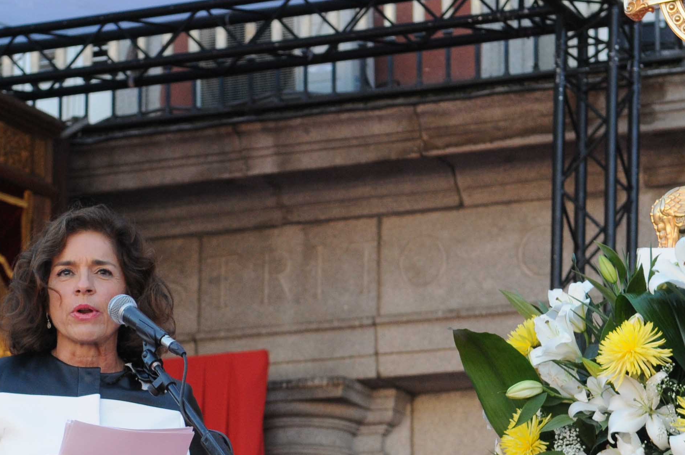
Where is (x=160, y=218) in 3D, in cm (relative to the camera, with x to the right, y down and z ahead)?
(-89, -5, 1039)

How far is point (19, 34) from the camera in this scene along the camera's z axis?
9.83m

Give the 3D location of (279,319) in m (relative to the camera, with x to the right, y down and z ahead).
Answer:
(-0.30, 0.44, 10.06)

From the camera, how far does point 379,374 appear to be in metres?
9.84

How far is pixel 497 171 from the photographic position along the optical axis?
981 centimetres

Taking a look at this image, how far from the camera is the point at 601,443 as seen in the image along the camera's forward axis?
3540 mm

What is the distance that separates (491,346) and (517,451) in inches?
8.2

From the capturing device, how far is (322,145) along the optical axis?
993 centimetres

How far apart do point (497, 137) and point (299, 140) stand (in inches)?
37.8

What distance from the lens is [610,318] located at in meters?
3.63

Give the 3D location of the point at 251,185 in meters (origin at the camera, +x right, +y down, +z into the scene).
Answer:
(-0.44, -0.20, 10.19)

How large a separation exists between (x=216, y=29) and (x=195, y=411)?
6.96m

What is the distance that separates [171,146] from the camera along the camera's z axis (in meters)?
10.2

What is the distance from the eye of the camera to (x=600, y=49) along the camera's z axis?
935 centimetres

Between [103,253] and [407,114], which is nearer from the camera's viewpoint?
[103,253]

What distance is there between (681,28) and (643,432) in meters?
1.39

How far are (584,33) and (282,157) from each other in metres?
1.70

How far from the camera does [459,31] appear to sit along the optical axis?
34.1ft

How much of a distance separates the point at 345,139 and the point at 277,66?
46cm

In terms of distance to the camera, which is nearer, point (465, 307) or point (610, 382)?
point (610, 382)
